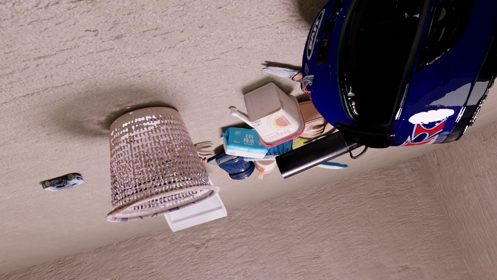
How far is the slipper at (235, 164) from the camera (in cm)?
120.2
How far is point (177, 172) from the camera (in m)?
1.088
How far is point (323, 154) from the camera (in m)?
0.935
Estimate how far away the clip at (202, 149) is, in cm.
102.8
